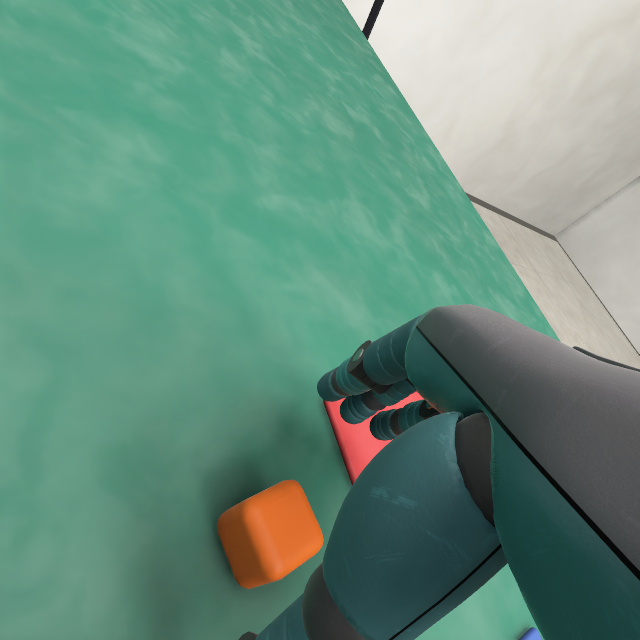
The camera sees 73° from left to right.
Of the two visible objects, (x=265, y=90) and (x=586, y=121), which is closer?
(x=265, y=90)

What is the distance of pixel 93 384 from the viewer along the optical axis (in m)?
0.175

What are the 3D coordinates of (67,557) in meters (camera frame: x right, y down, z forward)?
(-0.083, 0.078, 0.140)

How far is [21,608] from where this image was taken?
12.7 centimetres

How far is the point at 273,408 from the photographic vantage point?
22.3 centimetres

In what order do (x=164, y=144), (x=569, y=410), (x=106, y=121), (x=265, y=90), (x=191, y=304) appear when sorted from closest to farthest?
(x=569, y=410) → (x=191, y=304) → (x=106, y=121) → (x=164, y=144) → (x=265, y=90)

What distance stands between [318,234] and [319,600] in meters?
0.285

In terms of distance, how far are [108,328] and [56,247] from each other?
0.153ft

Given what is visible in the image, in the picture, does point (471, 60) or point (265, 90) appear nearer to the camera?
point (265, 90)

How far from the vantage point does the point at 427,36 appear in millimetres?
2276

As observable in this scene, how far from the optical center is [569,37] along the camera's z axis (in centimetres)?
258.0

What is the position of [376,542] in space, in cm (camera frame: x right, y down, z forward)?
(1.1, 4.1, 8.0)

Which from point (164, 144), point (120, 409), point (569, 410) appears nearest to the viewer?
point (569, 410)

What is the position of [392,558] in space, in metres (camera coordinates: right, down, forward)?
(0.013, 0.043, 0.078)

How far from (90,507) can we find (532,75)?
338.8 centimetres

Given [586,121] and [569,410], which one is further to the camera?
[586,121]

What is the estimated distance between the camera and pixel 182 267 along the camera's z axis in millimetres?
238

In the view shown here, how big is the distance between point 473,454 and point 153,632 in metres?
0.133

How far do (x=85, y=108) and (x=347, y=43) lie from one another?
2.086 ft

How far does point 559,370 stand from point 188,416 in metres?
0.159

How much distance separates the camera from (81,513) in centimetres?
14.9

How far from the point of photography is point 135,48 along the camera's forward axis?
33.0cm

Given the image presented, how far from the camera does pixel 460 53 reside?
2.431m
